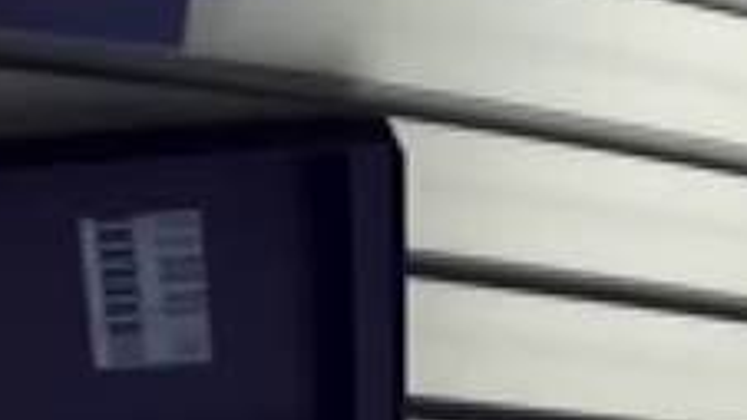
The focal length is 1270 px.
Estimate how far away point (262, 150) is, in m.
0.343
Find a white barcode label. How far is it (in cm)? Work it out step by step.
Location: (147, 272)
Endpoints: (86, 297), (207, 284)
Size in the image = sqrt((207 - 86)^2 + (297 - 284)^2) = 122 px
Physical size ≈ 3.7 cm
Depth = focal length * physical size / size in the image = 1270 * 3.7 / 122 = 38.5 cm
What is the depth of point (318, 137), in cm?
34.4
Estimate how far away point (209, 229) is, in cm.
37.3
